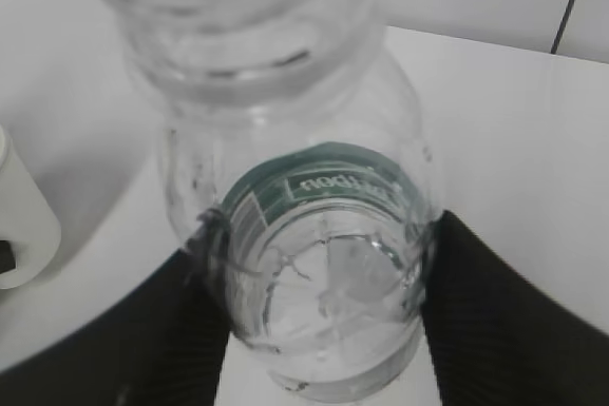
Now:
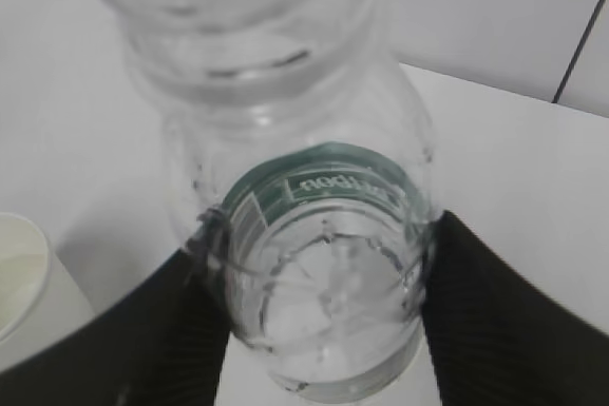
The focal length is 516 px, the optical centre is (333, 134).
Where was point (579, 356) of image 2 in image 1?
on the gripper
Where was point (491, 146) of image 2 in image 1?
[491, 103]
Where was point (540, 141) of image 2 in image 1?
[542, 94]
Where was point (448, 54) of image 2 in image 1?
[440, 13]
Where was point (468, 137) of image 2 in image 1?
[467, 97]
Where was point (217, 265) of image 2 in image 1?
on the gripper
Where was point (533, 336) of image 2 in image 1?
on the gripper
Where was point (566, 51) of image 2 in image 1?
out of view
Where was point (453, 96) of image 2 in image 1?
[448, 56]
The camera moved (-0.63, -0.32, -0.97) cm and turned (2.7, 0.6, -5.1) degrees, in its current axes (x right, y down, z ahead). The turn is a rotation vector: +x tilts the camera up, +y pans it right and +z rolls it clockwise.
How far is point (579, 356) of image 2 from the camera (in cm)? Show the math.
In image 1: it moves with the camera, so can't triangulate
Depth ≈ 6.6 cm
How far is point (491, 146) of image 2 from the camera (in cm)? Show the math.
In image 1: (491, 103)
Lens distortion: small
With the camera's turn undone = (491, 103) rotated by (-2.7, -0.6, 5.1) degrees = (486, 141)
Disparity in x = 486 − 491 = -5 px, too small to triangulate
Depth ≈ 38.4 cm
